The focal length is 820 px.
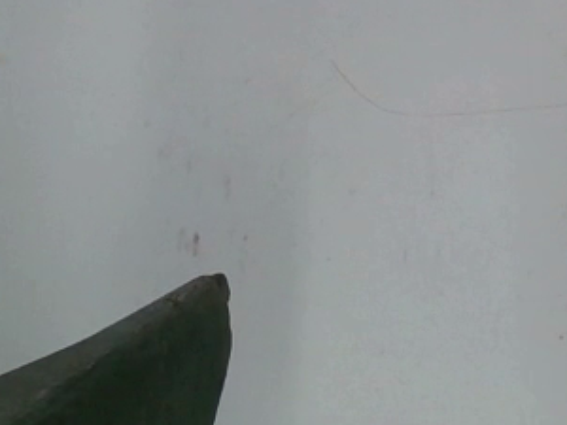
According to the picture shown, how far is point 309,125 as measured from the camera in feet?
1.26

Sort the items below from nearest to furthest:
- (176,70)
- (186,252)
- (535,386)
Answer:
(535,386), (186,252), (176,70)

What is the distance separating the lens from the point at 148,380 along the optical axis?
11.9 cm

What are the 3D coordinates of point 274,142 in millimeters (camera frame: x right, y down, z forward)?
(-2, -32, 382)

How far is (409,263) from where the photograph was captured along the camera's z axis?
0.36 m

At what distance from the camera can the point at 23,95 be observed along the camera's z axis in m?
0.40

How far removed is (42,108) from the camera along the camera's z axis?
1.311 ft

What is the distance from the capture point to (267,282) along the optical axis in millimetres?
364

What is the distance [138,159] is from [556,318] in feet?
0.65

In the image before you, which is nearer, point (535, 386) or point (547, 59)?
point (535, 386)

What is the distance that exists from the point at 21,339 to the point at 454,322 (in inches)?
7.06

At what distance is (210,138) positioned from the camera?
1.267 ft

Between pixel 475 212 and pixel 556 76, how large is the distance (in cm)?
8.1

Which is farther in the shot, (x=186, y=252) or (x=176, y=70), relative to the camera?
(x=176, y=70)

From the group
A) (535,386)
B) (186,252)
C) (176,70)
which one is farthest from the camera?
(176,70)

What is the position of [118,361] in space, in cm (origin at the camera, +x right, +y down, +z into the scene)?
(-2.0, 1.9, 11.0)

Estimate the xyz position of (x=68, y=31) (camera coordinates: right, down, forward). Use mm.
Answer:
(-96, -85, 410)

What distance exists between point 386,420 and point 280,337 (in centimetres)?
5.7

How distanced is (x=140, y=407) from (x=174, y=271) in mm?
256

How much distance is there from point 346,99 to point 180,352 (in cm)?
26.9

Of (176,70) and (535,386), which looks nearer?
(535,386)

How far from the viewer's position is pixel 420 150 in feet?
1.22

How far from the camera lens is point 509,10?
15.29 inches
